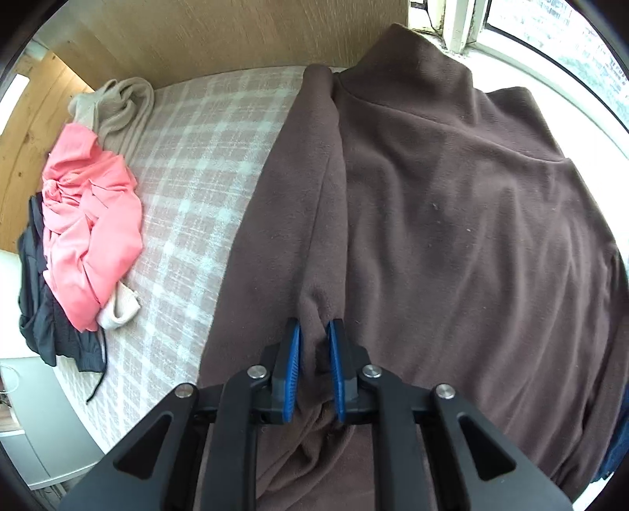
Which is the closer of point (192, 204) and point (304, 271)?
point (304, 271)

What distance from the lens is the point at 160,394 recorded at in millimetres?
184

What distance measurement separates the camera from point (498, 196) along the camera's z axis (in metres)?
0.15

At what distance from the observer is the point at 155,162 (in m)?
0.23

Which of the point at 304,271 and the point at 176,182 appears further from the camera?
the point at 176,182

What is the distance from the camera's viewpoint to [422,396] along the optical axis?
0.07m

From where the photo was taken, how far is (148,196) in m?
0.22

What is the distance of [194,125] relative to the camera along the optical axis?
0.21 metres

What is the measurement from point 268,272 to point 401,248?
0.293 ft

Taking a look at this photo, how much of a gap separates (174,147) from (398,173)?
23.5cm

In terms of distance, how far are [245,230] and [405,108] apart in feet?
0.53

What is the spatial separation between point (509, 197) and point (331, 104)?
6.58 inches

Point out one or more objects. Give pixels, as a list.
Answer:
- wood-grain panel wall [235,35]
- stand-up collar [409,59]
- window [550,35]

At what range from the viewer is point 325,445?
13.3 cm

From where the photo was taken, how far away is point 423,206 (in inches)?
6.25

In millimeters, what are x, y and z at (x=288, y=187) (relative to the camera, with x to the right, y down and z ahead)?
(-16, -48, 150)

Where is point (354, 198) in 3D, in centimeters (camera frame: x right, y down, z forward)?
(2.9, -4.6, 16.8)
